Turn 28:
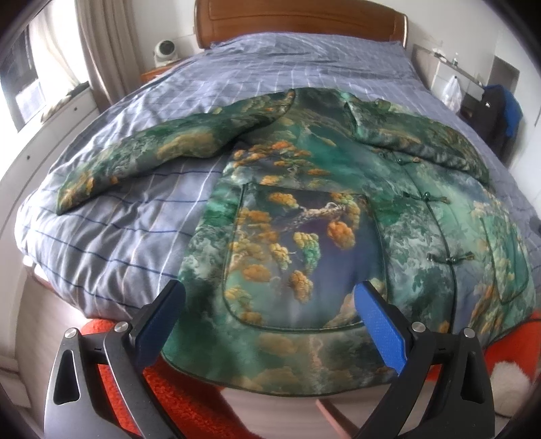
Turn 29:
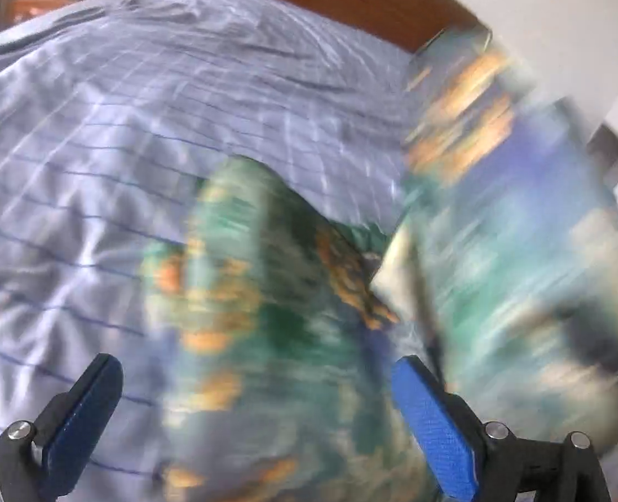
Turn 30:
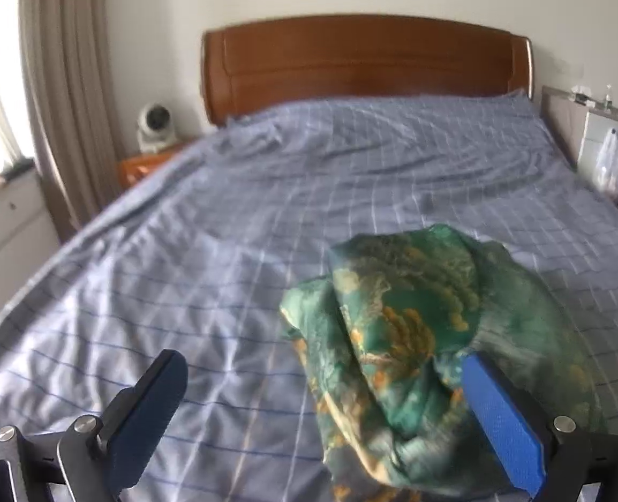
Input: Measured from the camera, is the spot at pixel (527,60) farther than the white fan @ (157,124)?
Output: No.
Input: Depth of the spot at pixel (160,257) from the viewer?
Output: 574 millimeters.
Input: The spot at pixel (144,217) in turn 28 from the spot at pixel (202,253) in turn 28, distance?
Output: 135 millimeters.
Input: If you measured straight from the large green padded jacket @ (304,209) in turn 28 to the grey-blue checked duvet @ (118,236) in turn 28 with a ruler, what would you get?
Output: 245 millimeters.
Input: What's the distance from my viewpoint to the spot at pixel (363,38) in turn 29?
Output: 1294 millimeters.
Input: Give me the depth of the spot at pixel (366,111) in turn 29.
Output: 841 millimeters.
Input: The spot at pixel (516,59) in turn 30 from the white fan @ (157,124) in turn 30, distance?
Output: 2091 millimeters.
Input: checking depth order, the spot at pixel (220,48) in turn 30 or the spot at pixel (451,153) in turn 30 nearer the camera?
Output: The spot at pixel (451,153) in turn 30.
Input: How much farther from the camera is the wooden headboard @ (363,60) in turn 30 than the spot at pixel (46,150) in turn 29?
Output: 1211 millimeters.
